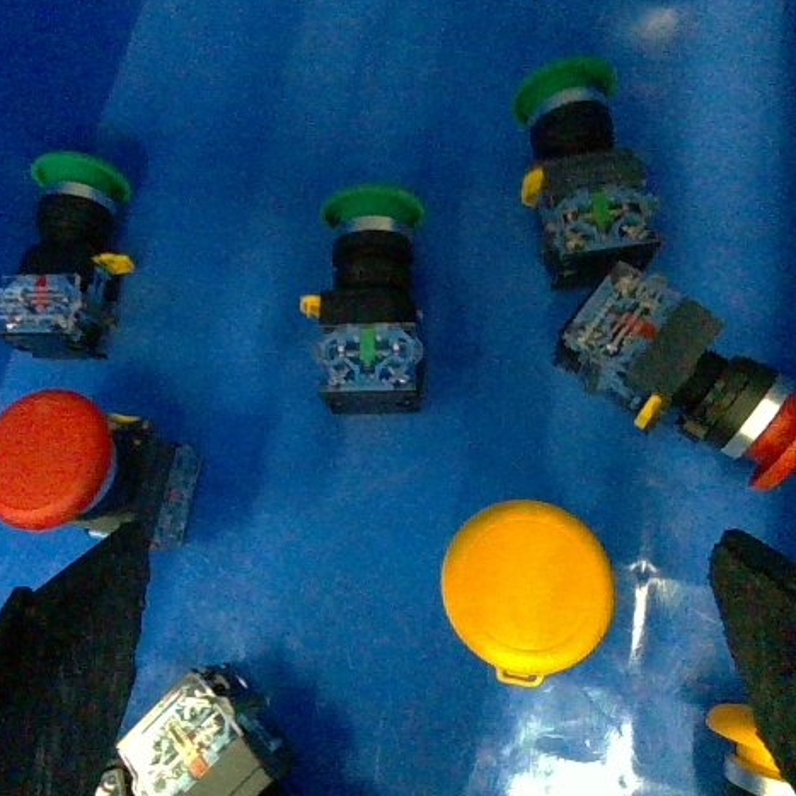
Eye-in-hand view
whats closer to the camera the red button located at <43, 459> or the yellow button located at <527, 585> The yellow button
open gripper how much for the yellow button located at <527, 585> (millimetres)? 36 millimetres
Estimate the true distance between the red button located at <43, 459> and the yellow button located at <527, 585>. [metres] 0.122 metres
